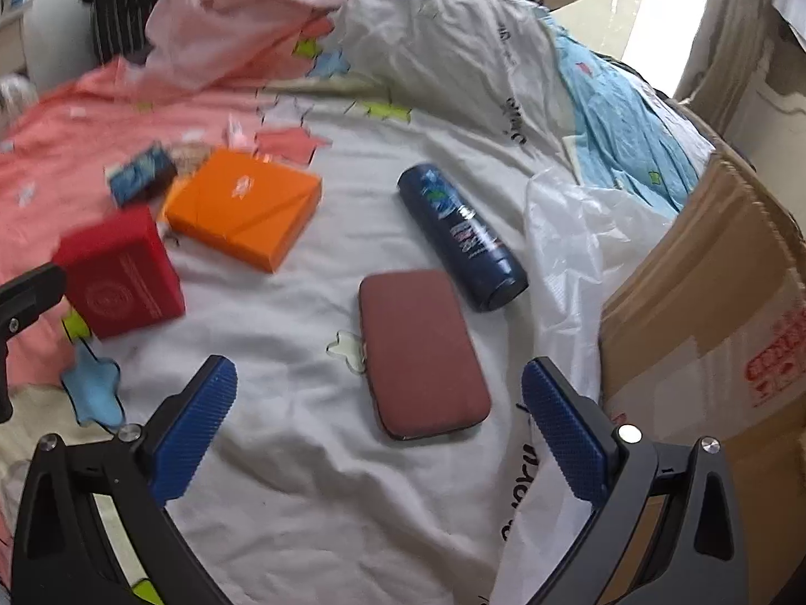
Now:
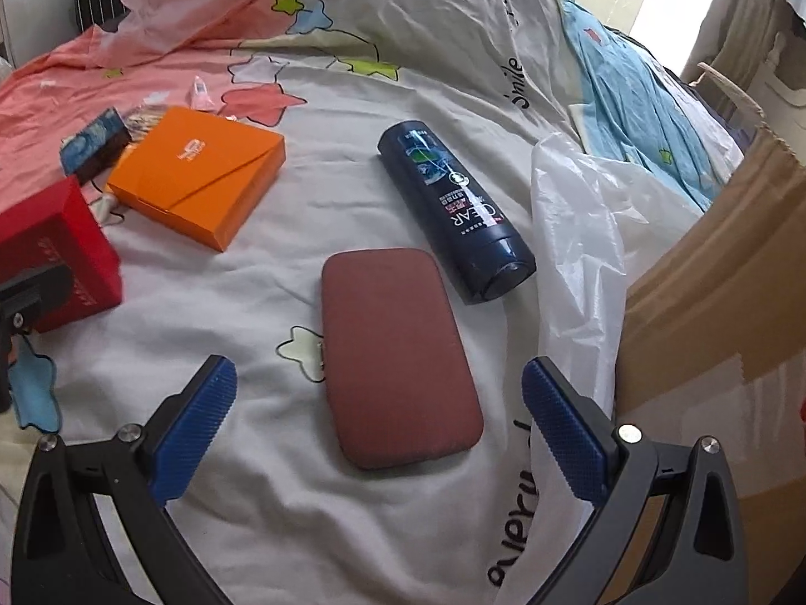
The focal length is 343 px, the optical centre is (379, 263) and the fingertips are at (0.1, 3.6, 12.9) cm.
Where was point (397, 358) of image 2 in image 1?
[422, 354]
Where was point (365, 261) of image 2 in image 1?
[393, 280]
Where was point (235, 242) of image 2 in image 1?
[283, 265]
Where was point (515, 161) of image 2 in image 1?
[513, 194]
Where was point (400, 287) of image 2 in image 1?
[421, 300]
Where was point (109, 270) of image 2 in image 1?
[175, 287]
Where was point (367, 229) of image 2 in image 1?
[393, 255]
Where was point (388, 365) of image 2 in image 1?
[415, 359]
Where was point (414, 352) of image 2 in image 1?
[435, 349]
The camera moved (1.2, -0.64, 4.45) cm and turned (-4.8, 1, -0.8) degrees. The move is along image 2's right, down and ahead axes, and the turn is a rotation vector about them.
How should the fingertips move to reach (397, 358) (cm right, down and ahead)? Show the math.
Same point in image 1: (422, 354)
Lens distortion: small
With the camera's turn undone = (422, 354) rotated by (4.8, -1, 0.8) degrees = (414, 324)
Disparity in y = 324 - 358 = -34 px
Pixels from centre = 324 - 263 = 61 px
Depth = (focal length * move down - pixels from centre * move ahead) / disparity = (343 * (-0.64) - 61 * 4.45) / (-34) = (-219.52 - 271.45) / (-34) = -490.97 / (-34) = 14.4 cm
Right of the camera = (x - centre x) * depth / focal length = (397 - 379) * 14.4 / 343 = 0.8 cm
Down from the camera = (y - centre y) * depth / focal length = (358 - 263) * 14.4 / 343 = 4.0 cm
From the fingertips = (right, down, depth) - fingertips = (0.8, 4.0, 14.4) - (0.1, 3.6, 12.9) = (0.7, 0.4, 1.5) cm
Between the fingers? maybe
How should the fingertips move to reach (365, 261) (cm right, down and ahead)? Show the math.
Same point in image 1: (393, 280)
Lens distortion: small
With the camera's turn undone = (393, 280) rotated by (4.8, -1, 0.8) degrees = (387, 251)
Disparity in x = 387 - 365 = 22 px
Pixels from centre = 387 - 379 = 8 px
Depth = (focal length * move right - pixels from centre * move ahead) / disparity = (343 * 1.2 - 8 * 4.45) / 22 = (411.6 - 35.6) / 22 = 376 / 22 = 17.1 cm
Right of the camera = (x - centre x) * depth / focal length = (365 - 379) * 17.1 / 343 = -0.7 cm
Down from the camera = (y - centre y) * depth / focal length = (261 - 263) * 17.1 / 343 = -0.1 cm
From the fingertips = (right, down, depth) - fingertips = (-0.7, -0.1, 17.1) - (0.1, 3.6, 12.9) = (-0.8, -3.7, 4.2) cm
Between the fingers? no
